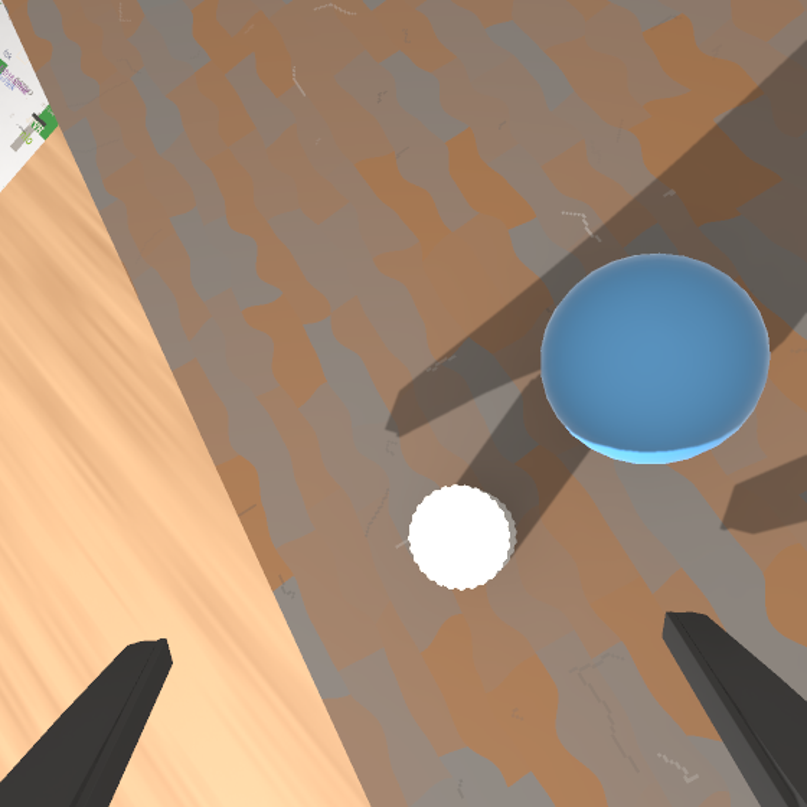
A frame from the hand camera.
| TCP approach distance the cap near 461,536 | 1.3 cm |
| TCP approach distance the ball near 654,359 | 0.7 cm |
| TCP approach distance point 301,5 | 13.7 cm |
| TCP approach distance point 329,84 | 11.7 cm |
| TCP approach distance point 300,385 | 6.5 cm |
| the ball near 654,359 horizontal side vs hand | right |
